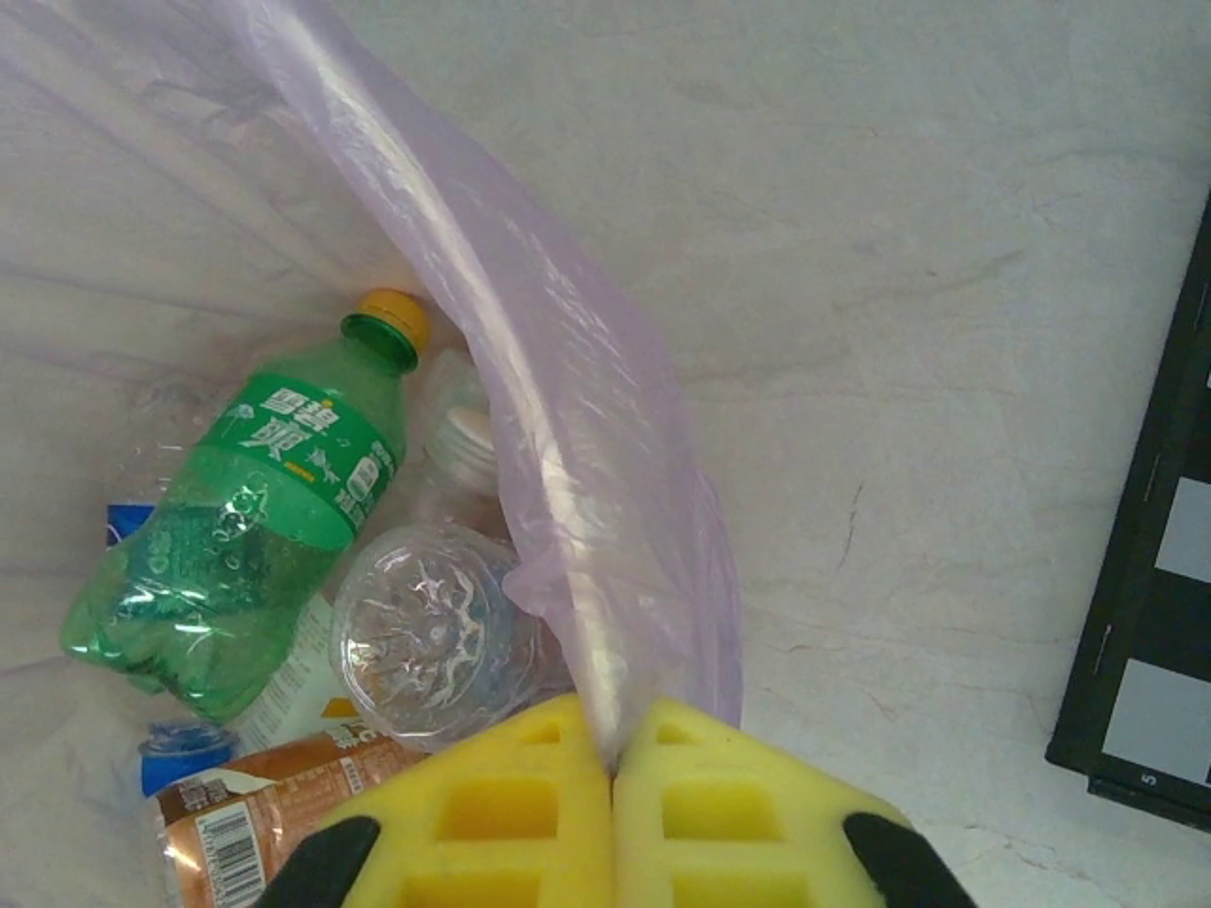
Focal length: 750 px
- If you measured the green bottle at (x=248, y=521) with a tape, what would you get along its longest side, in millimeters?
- Probably 151 millimeters.
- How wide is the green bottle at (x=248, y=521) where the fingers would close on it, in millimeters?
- Around 52 millimeters across.
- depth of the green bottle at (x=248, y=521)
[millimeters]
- Close to 209 millimeters.
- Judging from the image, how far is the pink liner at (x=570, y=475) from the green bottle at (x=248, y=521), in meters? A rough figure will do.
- Straight line: 0.16 meters.
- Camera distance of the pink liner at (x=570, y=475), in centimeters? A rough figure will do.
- Looks like 8 centimeters.
